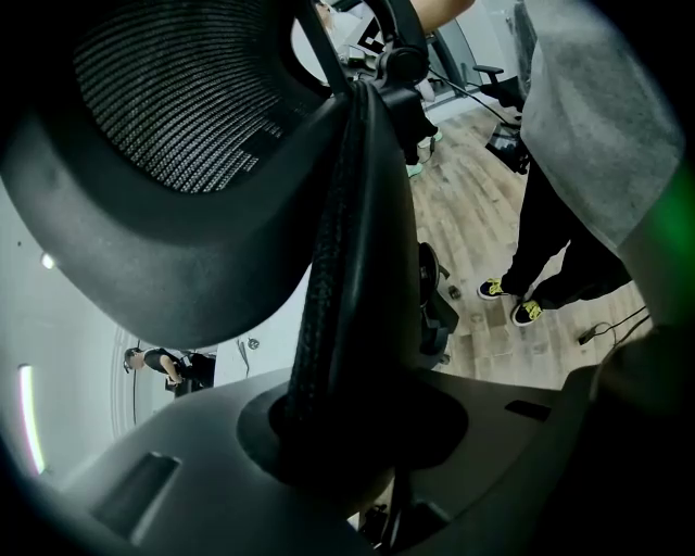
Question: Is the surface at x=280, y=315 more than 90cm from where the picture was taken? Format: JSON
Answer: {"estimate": false}

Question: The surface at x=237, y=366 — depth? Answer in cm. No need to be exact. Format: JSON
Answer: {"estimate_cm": 62}

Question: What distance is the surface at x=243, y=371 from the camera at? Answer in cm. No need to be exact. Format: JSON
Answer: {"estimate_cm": 57}

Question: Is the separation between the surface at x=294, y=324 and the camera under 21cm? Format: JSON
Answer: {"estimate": false}

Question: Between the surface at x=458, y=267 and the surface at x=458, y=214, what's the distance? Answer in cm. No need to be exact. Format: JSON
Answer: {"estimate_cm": 41}

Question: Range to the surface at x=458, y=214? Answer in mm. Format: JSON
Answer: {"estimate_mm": 986}

